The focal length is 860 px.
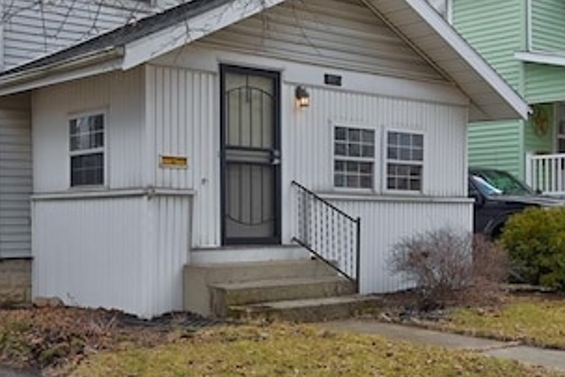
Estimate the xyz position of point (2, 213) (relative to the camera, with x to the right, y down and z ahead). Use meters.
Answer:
(-3.86, 0.35, 11.65)

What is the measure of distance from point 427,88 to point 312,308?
4.73 meters

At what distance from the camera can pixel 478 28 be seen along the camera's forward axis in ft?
69.2

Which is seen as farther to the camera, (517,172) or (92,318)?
(517,172)

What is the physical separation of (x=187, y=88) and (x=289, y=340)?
342 centimetres

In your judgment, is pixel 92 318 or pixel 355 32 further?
pixel 355 32

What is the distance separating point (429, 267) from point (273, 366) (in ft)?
14.1

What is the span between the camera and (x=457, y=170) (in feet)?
45.1

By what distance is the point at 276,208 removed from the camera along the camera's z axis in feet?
36.4

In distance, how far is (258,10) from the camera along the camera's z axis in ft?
32.1

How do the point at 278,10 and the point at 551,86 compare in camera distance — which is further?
the point at 551,86

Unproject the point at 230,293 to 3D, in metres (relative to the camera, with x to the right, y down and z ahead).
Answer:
(-0.59, 1.16, 9.59)

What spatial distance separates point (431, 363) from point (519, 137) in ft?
44.8

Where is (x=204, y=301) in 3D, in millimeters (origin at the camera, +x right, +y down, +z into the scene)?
(-893, 1271, 9773)

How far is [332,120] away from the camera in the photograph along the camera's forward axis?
38.8 ft

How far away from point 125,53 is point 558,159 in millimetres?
13367

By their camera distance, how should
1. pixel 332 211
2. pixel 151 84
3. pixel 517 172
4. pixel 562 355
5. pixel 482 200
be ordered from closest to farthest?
pixel 562 355 < pixel 151 84 < pixel 332 211 < pixel 482 200 < pixel 517 172

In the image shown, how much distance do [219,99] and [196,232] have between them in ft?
5.38

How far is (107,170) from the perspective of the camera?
1025 centimetres

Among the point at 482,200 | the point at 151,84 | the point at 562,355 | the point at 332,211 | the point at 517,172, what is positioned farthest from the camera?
the point at 517,172

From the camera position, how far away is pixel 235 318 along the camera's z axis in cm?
947

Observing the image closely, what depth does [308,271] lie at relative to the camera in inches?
432

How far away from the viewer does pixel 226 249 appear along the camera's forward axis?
34.2ft
